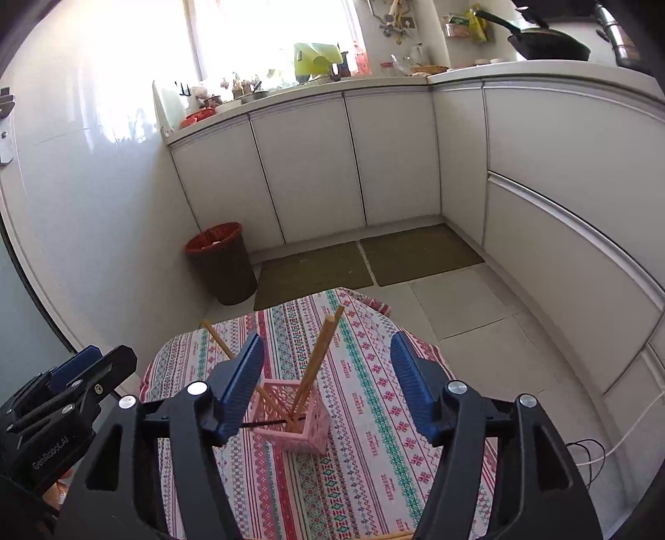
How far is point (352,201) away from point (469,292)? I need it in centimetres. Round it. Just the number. 64
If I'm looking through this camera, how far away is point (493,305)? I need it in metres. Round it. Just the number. 0.76
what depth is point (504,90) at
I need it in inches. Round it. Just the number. 18
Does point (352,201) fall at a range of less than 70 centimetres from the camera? no
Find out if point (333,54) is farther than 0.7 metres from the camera yes
